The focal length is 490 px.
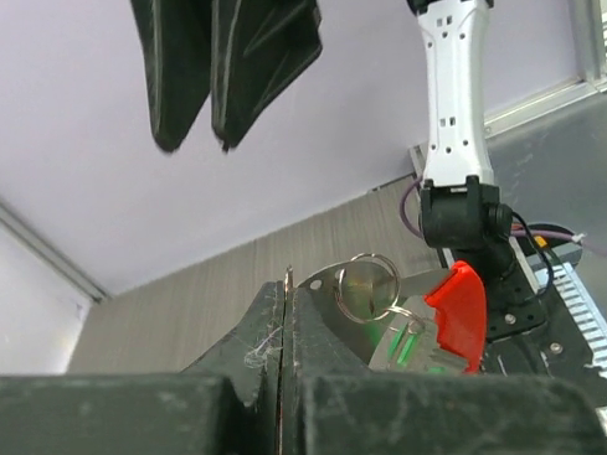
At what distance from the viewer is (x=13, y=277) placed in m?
0.88

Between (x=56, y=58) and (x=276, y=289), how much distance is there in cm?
74.5

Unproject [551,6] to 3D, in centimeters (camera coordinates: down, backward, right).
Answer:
(-31.1, -69.6, 34.9)

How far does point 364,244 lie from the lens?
29.10 inches

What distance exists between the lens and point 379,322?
0.16 m

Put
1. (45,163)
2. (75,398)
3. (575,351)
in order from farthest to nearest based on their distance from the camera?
(45,163) > (575,351) > (75,398)

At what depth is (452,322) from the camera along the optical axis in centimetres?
17.3

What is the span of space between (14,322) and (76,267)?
17.9 cm

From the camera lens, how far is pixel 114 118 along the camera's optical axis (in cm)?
79.0

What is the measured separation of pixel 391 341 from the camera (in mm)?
167

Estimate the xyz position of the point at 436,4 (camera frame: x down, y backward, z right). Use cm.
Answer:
(-22.7, -50.1, 13.5)

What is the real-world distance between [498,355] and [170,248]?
2.179 ft

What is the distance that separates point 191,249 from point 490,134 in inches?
23.24

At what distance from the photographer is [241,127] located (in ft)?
0.65

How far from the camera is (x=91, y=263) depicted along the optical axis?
99.5 cm

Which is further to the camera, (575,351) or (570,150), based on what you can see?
(570,150)

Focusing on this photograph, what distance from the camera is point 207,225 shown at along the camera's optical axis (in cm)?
93.6

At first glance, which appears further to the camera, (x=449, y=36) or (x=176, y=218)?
(x=176, y=218)

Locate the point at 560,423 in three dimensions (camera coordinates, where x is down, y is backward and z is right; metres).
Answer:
(0.013, -0.033, 0.017)

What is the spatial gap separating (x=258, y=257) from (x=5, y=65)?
49.7cm

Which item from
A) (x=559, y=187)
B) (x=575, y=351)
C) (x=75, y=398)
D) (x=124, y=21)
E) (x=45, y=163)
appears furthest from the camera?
(x=45, y=163)

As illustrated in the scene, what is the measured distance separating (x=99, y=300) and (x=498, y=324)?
821 mm

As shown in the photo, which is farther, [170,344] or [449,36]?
[170,344]
